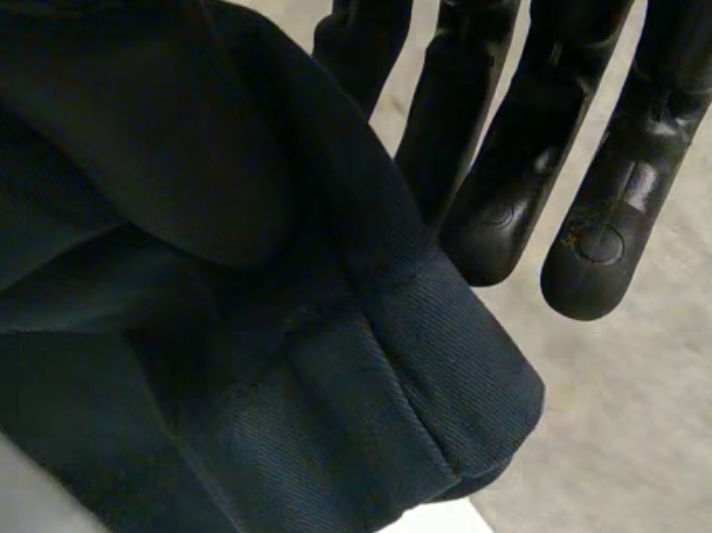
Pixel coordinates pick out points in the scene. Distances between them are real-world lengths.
distance the point at <651, 489> and the point at <663, 476>
0.6 inches
What's the depth to the point at <663, 476>?
A: 46.4 inches
B: 22.3 inches
B
The point at <531, 517> is how far from the camera?
A: 47.0 inches
B: 23.6 inches
B
what depth is the point at <592, 405> at
A: 11.2 inches
B: 22.5 inches
B
Tell me the distance from the viewpoint to the point at <569, 423>.
A: 22.8 inches
B: 33.3 inches
A
distance from camera to the point at <651, 489>?
A: 12.8 inches
B: 22.4 inches
B
does the camera sit more than 51 inches from the point at <499, 482>
A: No
B: Yes
A
